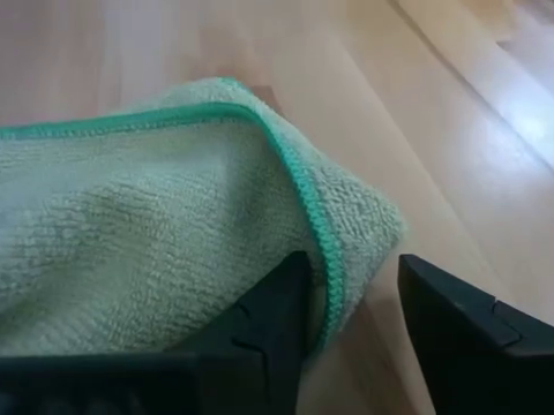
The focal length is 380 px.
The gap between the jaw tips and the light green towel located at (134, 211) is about 6.7 centimetres.
